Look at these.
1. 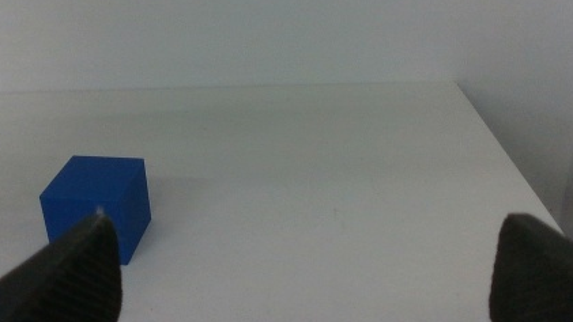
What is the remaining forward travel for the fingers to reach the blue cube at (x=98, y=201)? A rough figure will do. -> 23 centimeters
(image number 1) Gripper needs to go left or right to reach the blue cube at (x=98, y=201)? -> left
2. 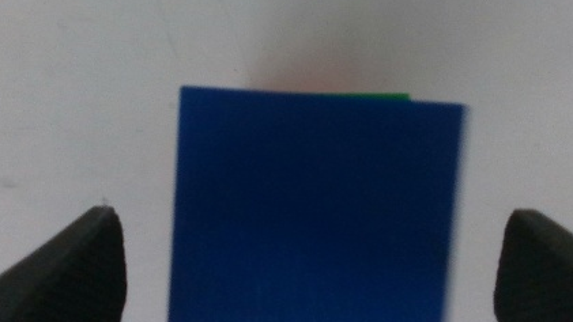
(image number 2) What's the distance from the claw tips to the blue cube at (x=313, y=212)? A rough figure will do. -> 4 centimeters
